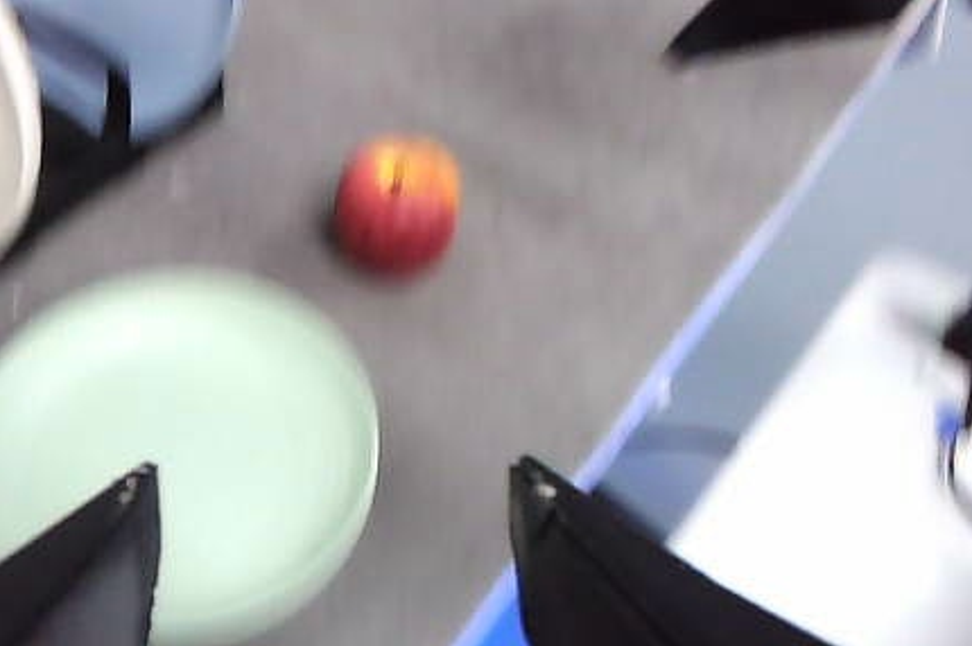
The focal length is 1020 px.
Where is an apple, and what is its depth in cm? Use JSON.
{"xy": [394, 204], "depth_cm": 55.3}
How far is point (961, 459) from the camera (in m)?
0.528
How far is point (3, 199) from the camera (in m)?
0.523
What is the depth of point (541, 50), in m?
0.720
